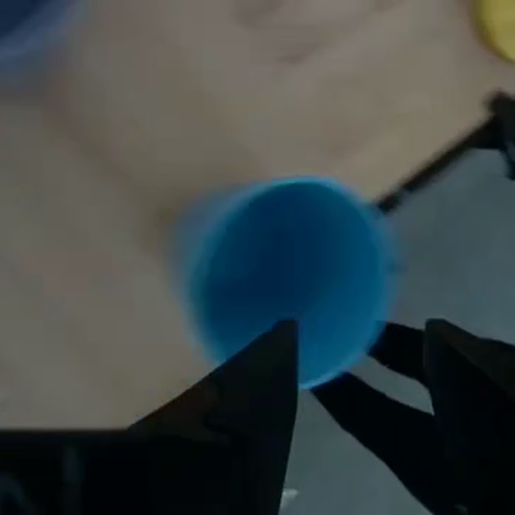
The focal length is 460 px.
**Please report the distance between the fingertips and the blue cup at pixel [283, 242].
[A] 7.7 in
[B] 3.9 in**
B

